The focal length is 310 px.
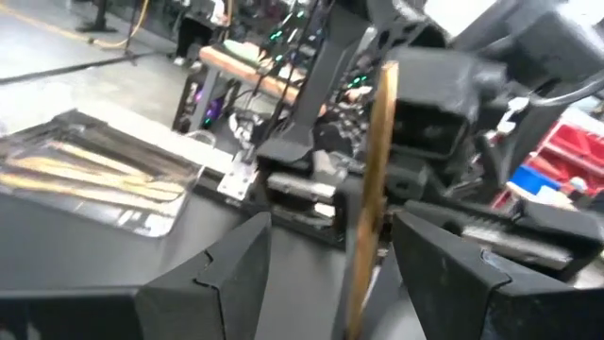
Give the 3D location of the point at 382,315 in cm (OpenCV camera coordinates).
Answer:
(3.4, 6.3, 13.5)

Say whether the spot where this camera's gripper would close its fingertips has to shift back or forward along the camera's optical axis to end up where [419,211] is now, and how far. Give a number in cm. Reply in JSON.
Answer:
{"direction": "forward", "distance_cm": 4.3}

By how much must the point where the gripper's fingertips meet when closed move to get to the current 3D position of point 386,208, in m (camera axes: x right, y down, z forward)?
(0.034, 0.000, 0.055)

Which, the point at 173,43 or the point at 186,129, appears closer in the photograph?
the point at 186,129

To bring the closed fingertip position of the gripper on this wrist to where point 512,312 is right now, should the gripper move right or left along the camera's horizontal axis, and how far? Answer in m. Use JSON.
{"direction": "right", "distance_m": 0.027}

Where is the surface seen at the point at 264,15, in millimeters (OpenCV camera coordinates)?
(-466, -1825, 3529)

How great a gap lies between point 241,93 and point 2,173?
8.164 ft

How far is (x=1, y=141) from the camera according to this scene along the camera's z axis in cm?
40.1

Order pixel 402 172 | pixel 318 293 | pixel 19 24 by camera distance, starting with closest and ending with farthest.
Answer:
pixel 402 172 < pixel 318 293 < pixel 19 24

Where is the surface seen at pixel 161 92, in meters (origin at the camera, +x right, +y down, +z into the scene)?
(-1.458, -0.824, 3.098)

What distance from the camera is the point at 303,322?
0.406m

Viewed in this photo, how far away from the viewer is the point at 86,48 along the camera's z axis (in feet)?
10.481

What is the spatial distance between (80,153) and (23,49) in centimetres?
309.5

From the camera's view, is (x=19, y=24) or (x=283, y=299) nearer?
(x=283, y=299)

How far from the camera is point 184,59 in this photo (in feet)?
12.421

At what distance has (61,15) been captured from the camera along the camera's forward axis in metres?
3.637

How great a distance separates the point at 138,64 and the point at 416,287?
13.435 ft

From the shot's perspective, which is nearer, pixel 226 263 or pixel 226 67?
pixel 226 263

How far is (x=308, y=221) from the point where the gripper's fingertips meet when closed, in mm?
482

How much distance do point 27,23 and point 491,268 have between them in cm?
443.6

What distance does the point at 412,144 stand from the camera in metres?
0.169

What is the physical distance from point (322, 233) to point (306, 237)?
0.109ft

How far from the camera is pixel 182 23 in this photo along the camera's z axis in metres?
3.547

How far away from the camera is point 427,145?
165mm

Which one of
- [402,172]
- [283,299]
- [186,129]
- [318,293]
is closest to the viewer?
[402,172]

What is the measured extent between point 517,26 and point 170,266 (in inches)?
16.38

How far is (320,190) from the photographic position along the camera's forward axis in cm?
19.7
